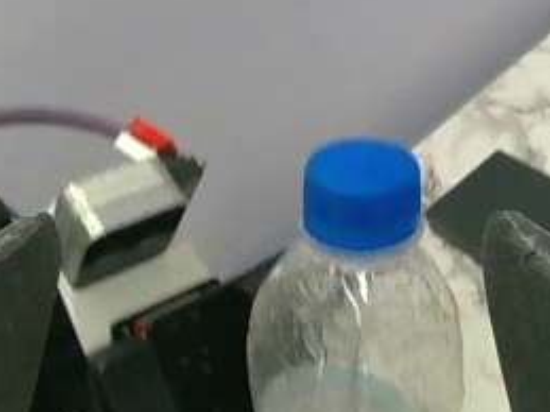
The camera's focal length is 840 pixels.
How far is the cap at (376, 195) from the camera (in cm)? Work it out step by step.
True size ≈ 2.8 cm
Endpoints: (304, 195), (419, 195)
Size in the image = 419 - 304 = 115 px
Distance = focal length · true size / size in the image = 840 · 2.8 / 115 = 20.5 cm
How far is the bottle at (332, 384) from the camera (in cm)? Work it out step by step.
True size ≈ 5.8 cm
Endpoints: (251, 384), (461, 384)
Size in the image = 461 - 251 = 210 px
Distance = focal length · true size / size in the image = 840 · 5.8 / 210 = 23.2 cm
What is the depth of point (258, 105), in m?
0.848
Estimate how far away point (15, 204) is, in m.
0.757
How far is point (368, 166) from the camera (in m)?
0.205
